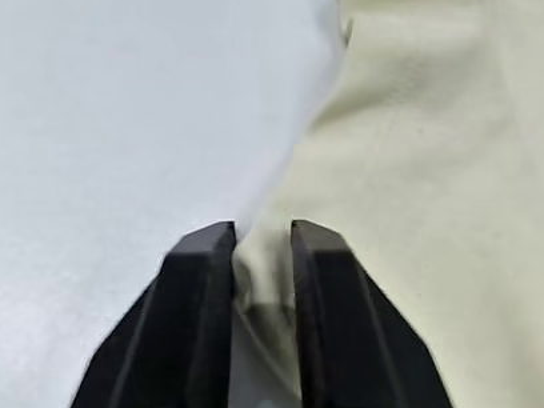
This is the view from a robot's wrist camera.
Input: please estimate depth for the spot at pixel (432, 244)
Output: 0.105 metres
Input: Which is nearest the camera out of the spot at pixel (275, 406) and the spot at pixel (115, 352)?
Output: The spot at pixel (115, 352)
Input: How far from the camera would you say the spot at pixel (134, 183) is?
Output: 0.106 metres
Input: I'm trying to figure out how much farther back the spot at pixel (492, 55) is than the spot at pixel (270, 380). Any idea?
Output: 0.045 metres
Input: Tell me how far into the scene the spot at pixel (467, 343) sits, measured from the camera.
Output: 0.096 metres
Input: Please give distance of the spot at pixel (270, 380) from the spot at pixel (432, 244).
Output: 0.054 metres
